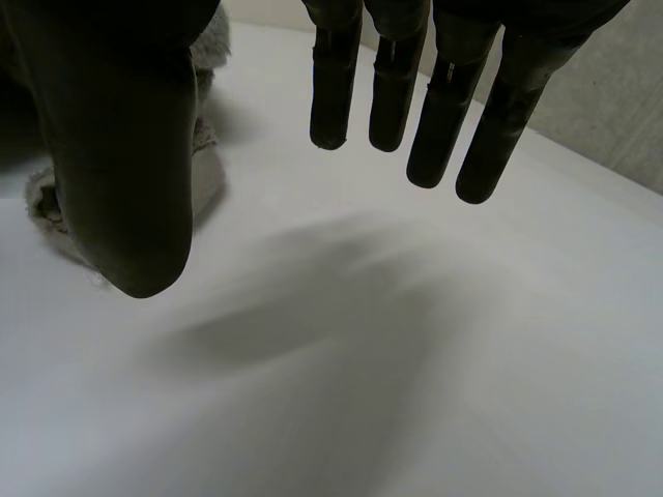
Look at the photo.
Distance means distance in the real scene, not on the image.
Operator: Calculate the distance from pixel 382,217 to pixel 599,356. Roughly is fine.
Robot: 171 mm.
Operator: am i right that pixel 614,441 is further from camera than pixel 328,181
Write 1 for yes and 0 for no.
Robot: 0
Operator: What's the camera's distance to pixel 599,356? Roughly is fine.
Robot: 252 mm.
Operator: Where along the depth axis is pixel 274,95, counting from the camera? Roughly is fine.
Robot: 475 mm.
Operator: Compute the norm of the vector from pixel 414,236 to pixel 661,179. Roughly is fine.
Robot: 429 mm.
